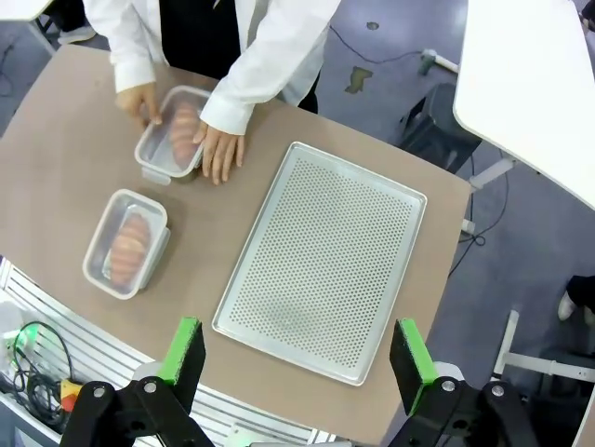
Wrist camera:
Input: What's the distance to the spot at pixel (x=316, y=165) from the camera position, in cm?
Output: The depth is 67.9 centimetres.
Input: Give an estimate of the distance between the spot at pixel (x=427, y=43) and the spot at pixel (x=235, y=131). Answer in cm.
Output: Roughly 184.5 centimetres.
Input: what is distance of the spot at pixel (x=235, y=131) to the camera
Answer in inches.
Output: The camera is 23.5 inches from the spot at pixel (x=235, y=131).
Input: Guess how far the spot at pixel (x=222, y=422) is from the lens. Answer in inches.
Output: Roughly 27.3 inches from the viewpoint.
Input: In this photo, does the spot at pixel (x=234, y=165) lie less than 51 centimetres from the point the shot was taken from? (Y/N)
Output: N
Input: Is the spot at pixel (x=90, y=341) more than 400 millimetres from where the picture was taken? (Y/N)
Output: Y
